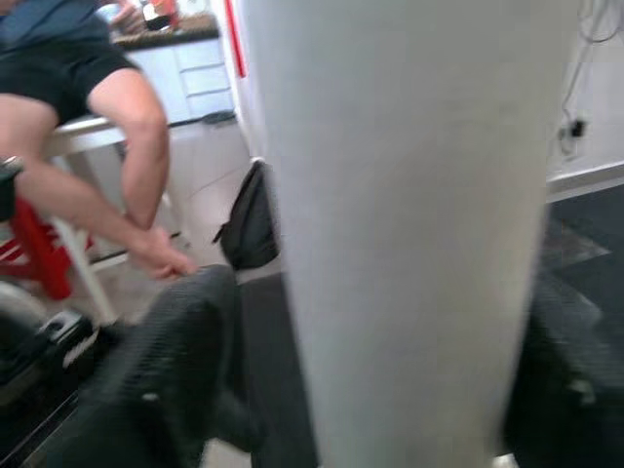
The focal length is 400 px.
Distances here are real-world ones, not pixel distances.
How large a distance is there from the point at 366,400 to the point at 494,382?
0.02m

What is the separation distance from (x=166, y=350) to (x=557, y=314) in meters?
0.06

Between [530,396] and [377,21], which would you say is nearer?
[377,21]

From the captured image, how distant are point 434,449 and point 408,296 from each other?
32 millimetres

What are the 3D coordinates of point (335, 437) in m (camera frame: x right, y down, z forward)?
(0.004, 0.038, 0.071)

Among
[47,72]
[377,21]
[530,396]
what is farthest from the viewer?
[47,72]

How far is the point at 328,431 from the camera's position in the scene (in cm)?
7.1

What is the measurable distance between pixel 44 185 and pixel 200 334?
1004 mm

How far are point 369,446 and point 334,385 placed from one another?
0.01 meters

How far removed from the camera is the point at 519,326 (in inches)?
2.36

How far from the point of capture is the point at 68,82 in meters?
0.91

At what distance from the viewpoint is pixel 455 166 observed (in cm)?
4.9

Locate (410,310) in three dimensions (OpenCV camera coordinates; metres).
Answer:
(0.014, 0.012, 0.056)

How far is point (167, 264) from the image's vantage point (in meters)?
1.06

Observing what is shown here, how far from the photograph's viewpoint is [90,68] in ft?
2.99

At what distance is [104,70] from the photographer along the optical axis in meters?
0.92

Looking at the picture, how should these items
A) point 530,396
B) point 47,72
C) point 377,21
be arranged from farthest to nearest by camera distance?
1. point 47,72
2. point 530,396
3. point 377,21

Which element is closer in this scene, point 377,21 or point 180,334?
point 377,21

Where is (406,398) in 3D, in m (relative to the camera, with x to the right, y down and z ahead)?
(0.014, 0.027, 0.062)

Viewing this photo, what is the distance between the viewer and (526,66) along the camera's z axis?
0.04m

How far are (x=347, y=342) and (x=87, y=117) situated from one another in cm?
110.3

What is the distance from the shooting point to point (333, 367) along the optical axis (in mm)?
63

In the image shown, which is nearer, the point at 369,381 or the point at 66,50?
the point at 369,381
